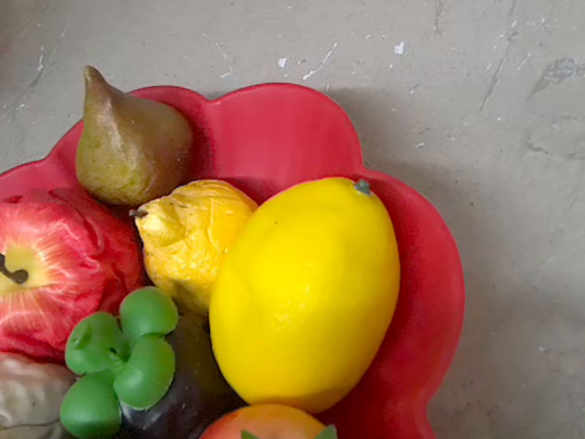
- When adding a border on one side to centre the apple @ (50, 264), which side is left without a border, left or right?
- right
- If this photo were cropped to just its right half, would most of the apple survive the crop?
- no
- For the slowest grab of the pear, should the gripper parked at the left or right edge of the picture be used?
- right
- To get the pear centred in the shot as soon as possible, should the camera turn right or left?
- left
